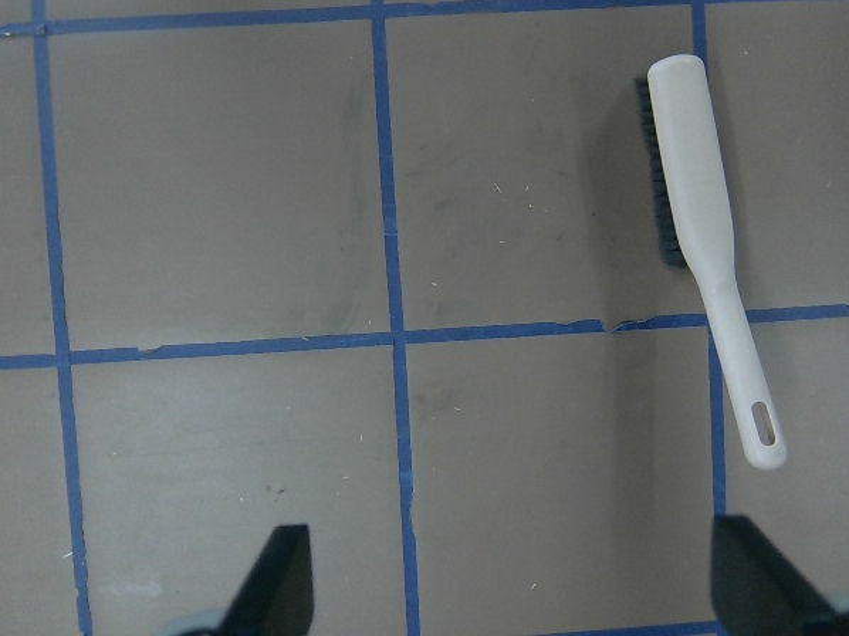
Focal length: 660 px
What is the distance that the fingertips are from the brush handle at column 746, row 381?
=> 31.0 cm, roughly.
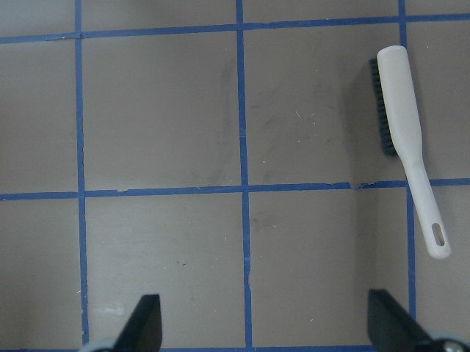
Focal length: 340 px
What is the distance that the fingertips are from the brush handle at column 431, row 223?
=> 33.4 cm, roughly.
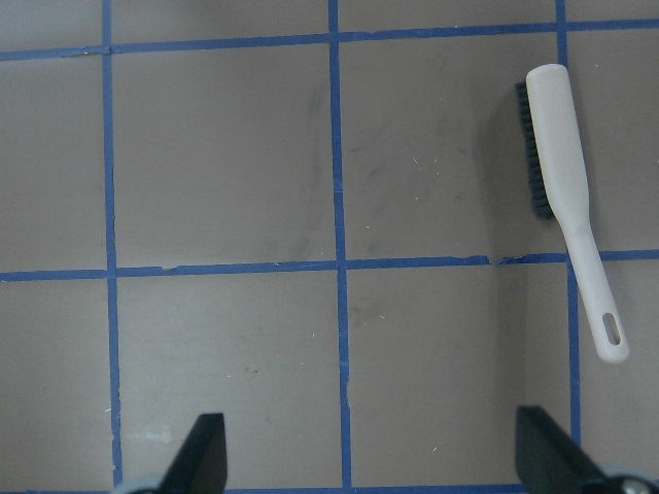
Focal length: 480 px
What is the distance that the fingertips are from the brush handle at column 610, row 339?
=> 33.7 cm, roughly.
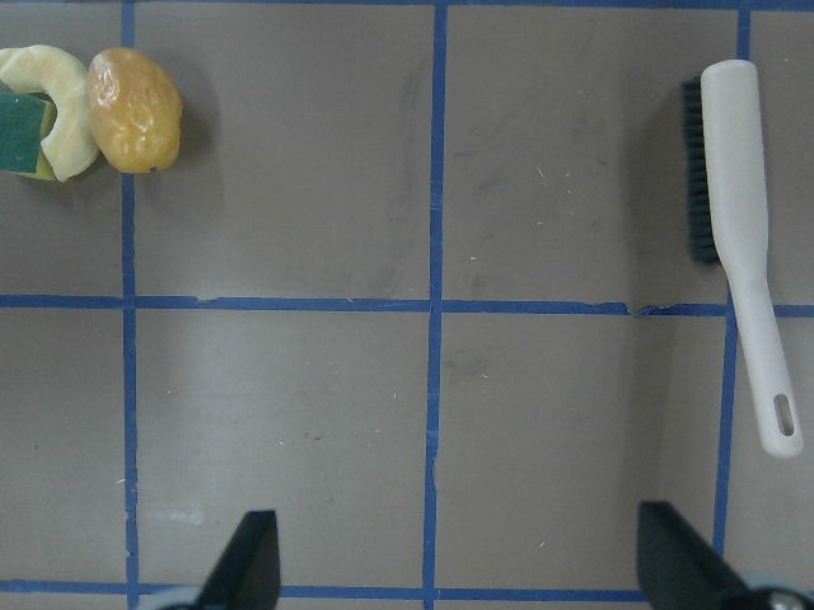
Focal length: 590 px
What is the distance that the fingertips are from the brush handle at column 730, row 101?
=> 37.9 cm, roughly.
